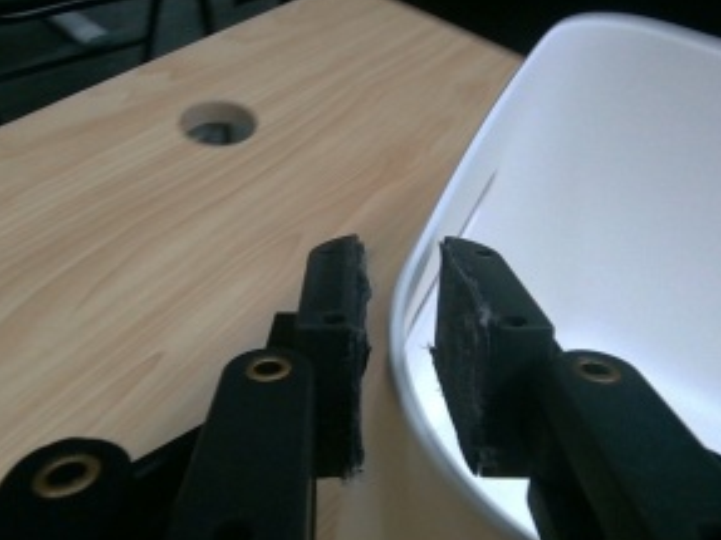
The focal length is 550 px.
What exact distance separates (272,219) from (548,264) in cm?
14.7

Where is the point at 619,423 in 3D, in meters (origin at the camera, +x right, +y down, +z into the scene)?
(0.029, 0.017, 0.062)

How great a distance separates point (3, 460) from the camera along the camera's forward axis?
0.203 m

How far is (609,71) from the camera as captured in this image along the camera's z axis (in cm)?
21.5

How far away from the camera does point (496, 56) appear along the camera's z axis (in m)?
0.463

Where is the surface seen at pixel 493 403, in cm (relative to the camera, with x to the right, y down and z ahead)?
(1.9, 1.9, 8.0)

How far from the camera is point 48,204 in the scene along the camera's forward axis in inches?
11.33

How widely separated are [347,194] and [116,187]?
0.132 meters

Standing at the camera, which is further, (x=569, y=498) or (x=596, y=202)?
(x=596, y=202)

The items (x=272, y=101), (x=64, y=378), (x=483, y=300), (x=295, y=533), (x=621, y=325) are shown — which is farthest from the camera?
(x=272, y=101)

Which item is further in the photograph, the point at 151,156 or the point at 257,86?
the point at 257,86

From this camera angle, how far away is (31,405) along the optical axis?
0.218m

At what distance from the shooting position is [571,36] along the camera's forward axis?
0.679ft

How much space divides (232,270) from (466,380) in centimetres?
20.7

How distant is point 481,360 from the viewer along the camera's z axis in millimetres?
81

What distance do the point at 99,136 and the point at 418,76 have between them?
23.6 cm

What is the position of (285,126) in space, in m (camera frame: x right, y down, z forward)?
(-0.050, -0.095, 0.361)

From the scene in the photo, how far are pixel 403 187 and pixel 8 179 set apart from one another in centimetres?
22.5

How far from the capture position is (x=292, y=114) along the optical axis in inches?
14.57

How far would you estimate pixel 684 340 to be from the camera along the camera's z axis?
0.258m

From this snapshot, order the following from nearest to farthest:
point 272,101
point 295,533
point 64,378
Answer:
point 295,533 → point 64,378 → point 272,101

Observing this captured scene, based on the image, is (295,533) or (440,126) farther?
(440,126)

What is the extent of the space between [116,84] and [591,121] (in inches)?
11.99
